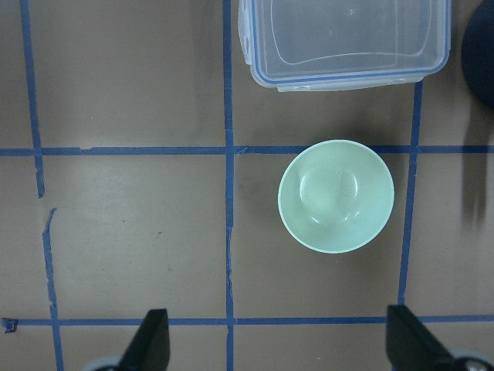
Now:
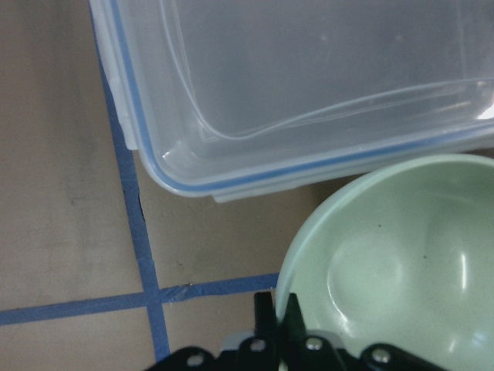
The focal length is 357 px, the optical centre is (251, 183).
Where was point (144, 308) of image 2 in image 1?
[224, 155]
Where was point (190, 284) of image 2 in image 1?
[249, 145]
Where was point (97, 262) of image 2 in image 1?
[205, 128]
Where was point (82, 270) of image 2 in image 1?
[197, 131]
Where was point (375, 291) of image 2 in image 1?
[337, 147]
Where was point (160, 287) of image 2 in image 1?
[234, 145]
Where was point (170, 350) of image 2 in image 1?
[234, 179]
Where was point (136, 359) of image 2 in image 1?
[216, 181]
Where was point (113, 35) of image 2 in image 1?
[250, 19]
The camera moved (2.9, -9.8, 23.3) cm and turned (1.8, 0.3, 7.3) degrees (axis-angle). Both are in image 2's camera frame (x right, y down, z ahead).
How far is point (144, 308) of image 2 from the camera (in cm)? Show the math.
In image 1: (224, 155)
Lens distortion: small
With the camera's turn undone = (224, 155) rotated by (-1.8, -0.3, -7.3) degrees = (220, 170)
Disparity in y = 170 - 308 = -138 px
Pixels from centre = 170 - 183 = -13 px
Depth = (focal length * move down - pixels from centre * move ahead) / disparity = (357 * (-9.8) - (-13) * 23.3) / (-138) = (-3498.6 - (-302.9)) / (-138) = -3195.7 / (-138) = 23.2 cm
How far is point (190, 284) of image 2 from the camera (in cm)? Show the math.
In image 1: (249, 145)
Lens distortion: small
With the camera's turn undone = (249, 145) rotated by (-1.8, -0.3, -7.3) degrees = (243, 157)
Disparity in y = 157 - 284 = -127 px
Pixels from centre = 157 - 183 = -26 px
Depth = (focal length * move down - pixels from centre * move ahead) / disparity = (357 * (-9.8) - (-26) * 23.3) / (-127) = (-3498.6 - (-605.8)) / (-127) = -2892.8 / (-127) = 22.8 cm
